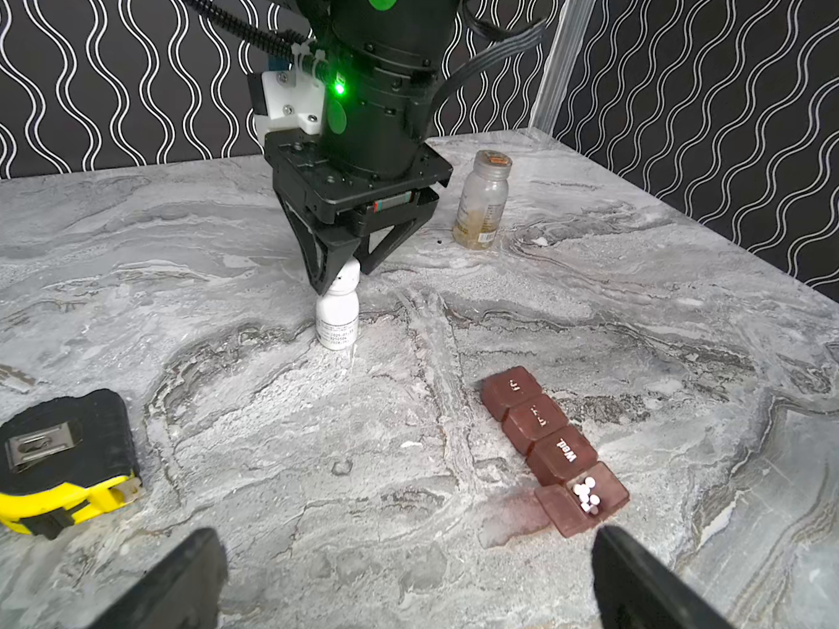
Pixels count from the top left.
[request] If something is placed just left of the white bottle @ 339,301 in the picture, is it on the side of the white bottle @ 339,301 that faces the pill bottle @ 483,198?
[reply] No
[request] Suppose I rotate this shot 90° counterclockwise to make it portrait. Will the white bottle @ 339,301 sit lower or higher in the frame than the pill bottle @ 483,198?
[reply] Lower
